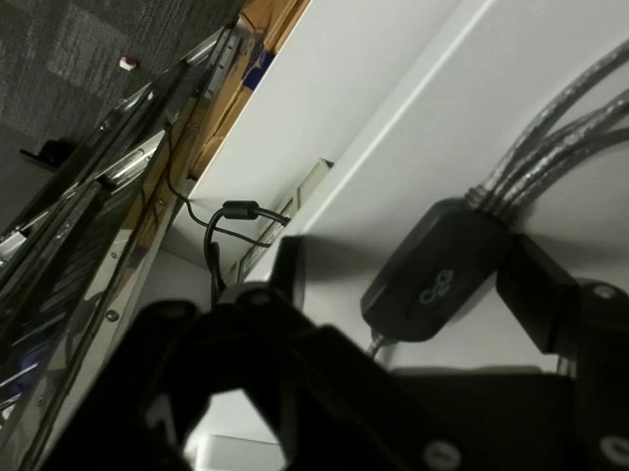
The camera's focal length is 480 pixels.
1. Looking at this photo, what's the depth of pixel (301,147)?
52.9 centimetres
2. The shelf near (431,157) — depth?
14.8 centimetres
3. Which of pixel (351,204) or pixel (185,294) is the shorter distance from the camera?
pixel (351,204)
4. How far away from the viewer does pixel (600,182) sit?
14.9 centimetres
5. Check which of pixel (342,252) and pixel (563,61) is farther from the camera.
pixel (342,252)
